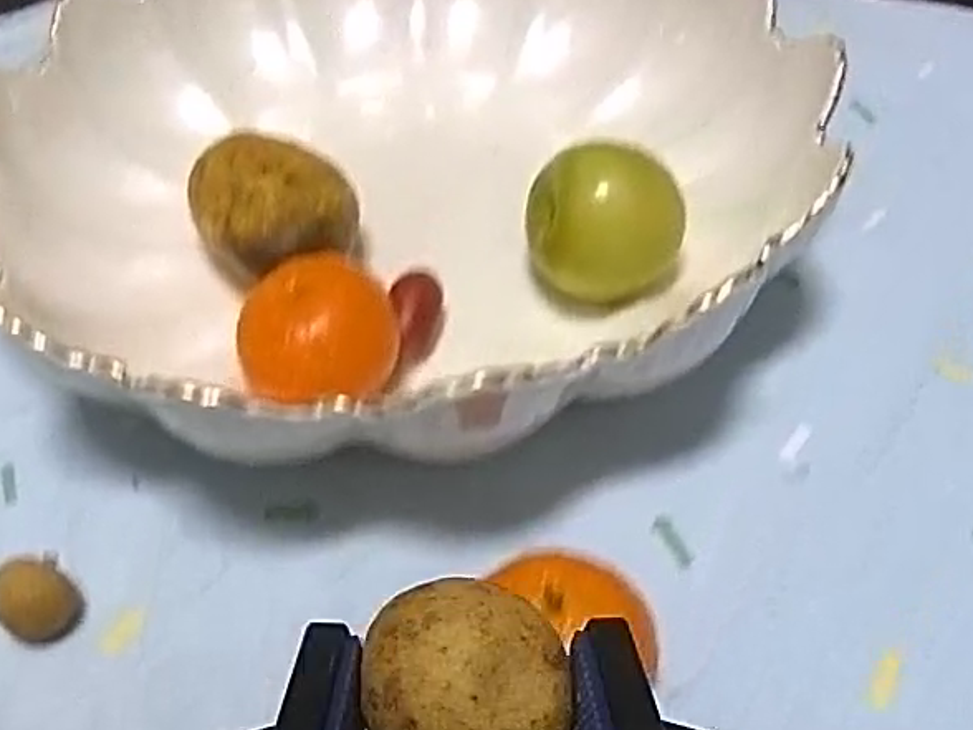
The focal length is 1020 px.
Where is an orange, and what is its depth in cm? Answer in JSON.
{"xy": [596, 593], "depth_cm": 21.2}
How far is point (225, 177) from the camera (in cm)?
30.6
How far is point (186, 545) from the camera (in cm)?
26.7
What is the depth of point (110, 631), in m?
0.25
